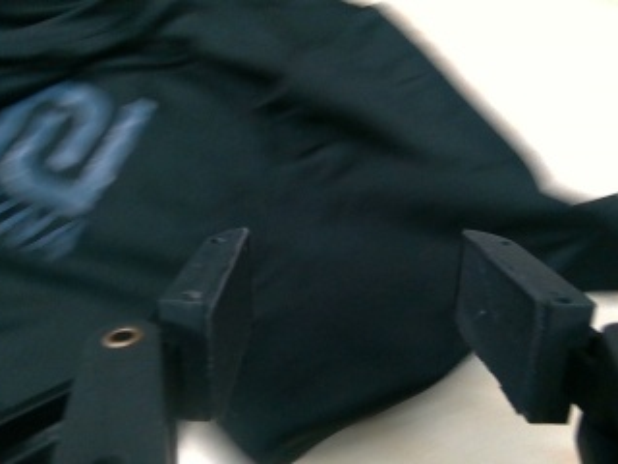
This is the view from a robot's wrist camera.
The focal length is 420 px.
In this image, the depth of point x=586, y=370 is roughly 0.066 metres.
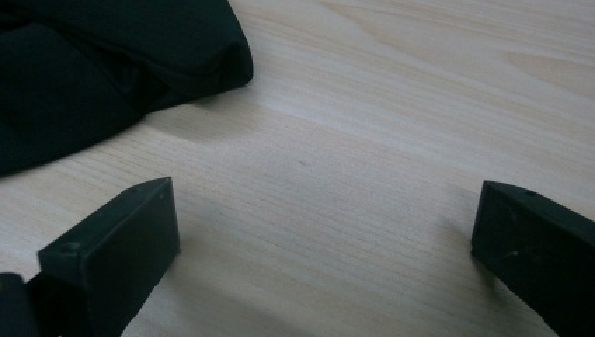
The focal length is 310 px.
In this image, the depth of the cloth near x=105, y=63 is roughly 0.117 metres.
